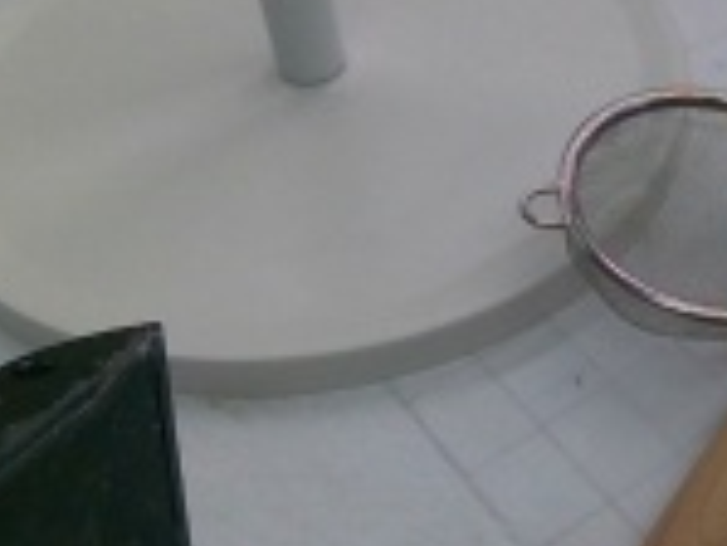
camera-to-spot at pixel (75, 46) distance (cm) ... 32.4
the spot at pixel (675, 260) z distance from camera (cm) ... 25.1
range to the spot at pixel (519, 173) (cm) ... 26.5
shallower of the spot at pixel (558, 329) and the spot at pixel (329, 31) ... spot at pixel (558, 329)
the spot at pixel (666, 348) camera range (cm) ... 23.4
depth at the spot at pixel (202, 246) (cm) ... 26.2
